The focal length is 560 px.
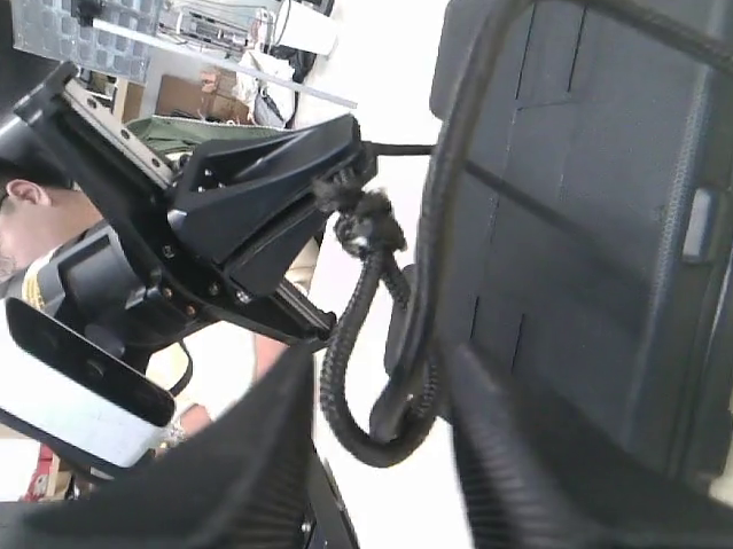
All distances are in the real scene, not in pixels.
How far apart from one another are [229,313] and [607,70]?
195 millimetres

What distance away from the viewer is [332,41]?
3454 mm

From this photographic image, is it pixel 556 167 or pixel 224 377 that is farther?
pixel 224 377

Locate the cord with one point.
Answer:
(341, 344)

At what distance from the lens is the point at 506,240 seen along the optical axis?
28.9cm

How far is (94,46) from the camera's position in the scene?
1.414m

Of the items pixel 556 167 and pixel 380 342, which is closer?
pixel 556 167

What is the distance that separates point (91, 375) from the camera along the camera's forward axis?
0.203m

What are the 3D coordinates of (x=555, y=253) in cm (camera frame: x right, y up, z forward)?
(8.6, 0.9, 25.7)

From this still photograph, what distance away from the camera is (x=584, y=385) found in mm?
237

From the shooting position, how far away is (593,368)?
0.233m

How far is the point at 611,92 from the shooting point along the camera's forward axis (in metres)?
0.239

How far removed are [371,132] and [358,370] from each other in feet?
0.839

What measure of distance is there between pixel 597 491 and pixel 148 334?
0.717ft

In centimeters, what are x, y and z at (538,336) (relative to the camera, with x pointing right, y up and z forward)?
(7.9, -2.8, 26.3)

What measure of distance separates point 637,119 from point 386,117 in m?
0.381

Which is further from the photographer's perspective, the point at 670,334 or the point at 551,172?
the point at 551,172

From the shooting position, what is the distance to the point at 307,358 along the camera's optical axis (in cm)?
10.8
